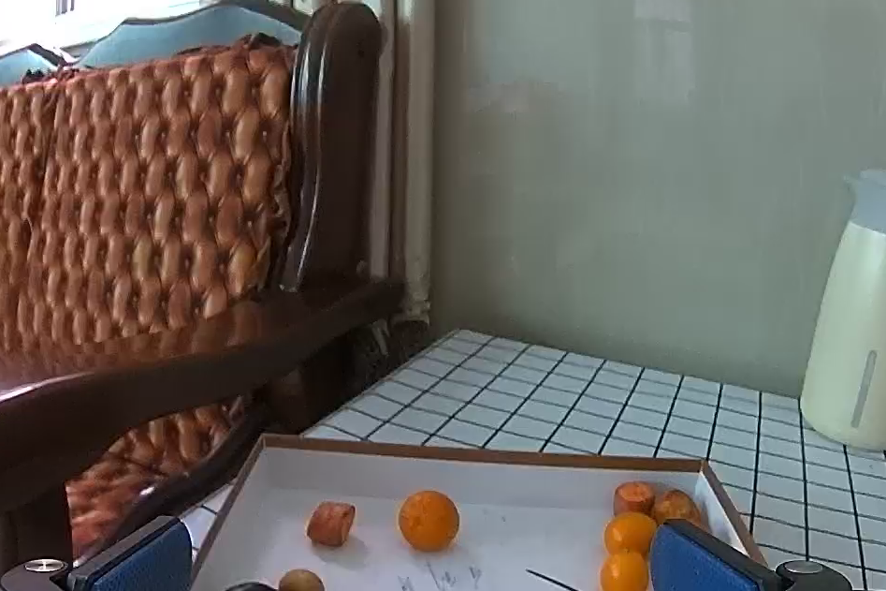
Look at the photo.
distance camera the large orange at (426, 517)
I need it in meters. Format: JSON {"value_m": 0.441}
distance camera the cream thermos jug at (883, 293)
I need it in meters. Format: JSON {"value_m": 0.553}
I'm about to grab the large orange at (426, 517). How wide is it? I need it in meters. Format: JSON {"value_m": 0.039}
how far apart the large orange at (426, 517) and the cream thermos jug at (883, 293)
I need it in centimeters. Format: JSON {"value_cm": 47.4}
